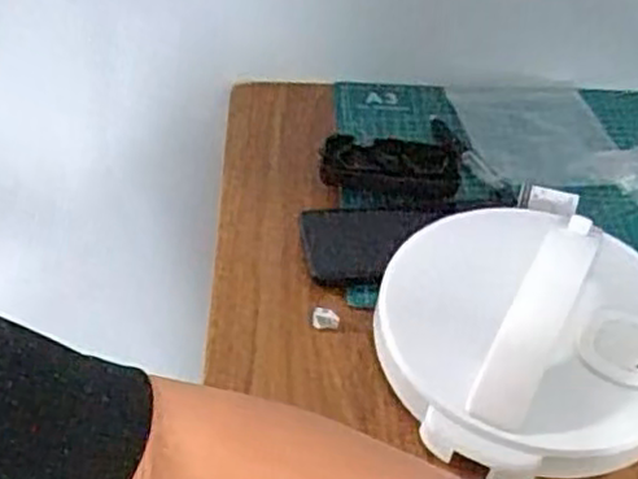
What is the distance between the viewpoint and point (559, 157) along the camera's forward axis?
71.1 centimetres

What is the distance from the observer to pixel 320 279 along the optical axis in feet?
1.925

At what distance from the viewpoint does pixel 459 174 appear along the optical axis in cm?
67.7

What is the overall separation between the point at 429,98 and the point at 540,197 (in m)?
0.168

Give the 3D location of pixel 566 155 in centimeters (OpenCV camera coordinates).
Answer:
(20.9, -7.0, 71.1)

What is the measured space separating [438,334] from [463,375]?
0.033 m

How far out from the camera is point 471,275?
1.744 ft

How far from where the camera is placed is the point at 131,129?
0.859m

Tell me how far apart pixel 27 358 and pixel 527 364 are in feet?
0.976

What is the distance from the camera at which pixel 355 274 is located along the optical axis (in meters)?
0.584

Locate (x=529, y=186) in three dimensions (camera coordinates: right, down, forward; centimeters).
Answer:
(16.8, -4.1, 66.4)

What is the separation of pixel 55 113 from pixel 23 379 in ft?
1.863

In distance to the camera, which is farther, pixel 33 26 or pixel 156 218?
pixel 156 218

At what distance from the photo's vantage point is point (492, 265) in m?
0.534

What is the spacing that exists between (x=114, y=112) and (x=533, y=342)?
0.506 metres

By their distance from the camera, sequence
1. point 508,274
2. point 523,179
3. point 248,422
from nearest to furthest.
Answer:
point 248,422
point 508,274
point 523,179

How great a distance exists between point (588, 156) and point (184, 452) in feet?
1.628

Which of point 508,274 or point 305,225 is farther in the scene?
point 305,225

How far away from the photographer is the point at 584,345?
505mm

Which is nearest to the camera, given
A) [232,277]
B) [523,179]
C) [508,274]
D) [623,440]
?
[623,440]

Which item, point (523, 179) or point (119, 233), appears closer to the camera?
point (523, 179)

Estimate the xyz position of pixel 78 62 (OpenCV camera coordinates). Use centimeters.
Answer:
(-22.2, -16.1, 78.6)

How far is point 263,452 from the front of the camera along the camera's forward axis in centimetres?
28.7
